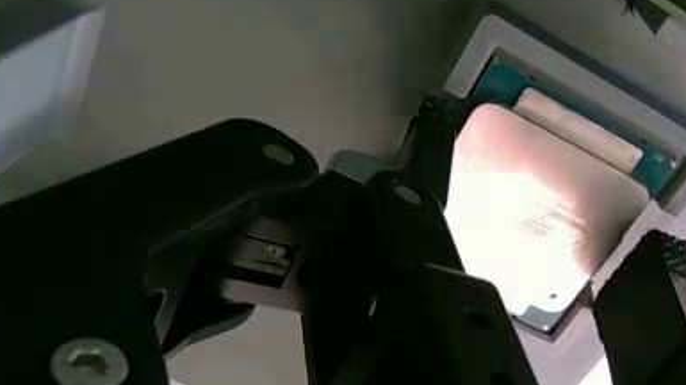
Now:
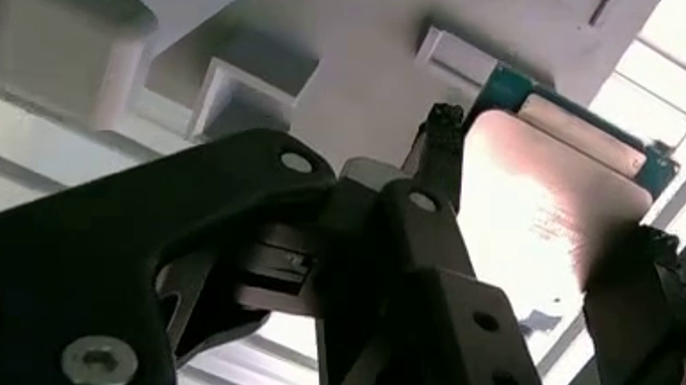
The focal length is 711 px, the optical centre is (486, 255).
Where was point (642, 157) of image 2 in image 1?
moved
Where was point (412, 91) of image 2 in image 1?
hidden
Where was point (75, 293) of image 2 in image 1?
on the gripper
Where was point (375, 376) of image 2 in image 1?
on the gripper
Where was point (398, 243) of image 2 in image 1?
on the gripper
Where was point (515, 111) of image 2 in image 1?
moved
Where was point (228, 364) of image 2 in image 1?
out of view
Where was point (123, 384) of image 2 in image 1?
on the gripper
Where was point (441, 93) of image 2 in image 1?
hidden
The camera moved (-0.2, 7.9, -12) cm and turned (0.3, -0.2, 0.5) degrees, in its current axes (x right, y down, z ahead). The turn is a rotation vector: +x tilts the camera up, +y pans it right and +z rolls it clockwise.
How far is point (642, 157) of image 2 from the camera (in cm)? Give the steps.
In image 1: it moved, so can't triangulate
Depth by eye: about 14.3 cm
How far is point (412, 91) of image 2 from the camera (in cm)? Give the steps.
In image 1: hidden, so can't triangulate
Depth by eye: about 30.1 cm
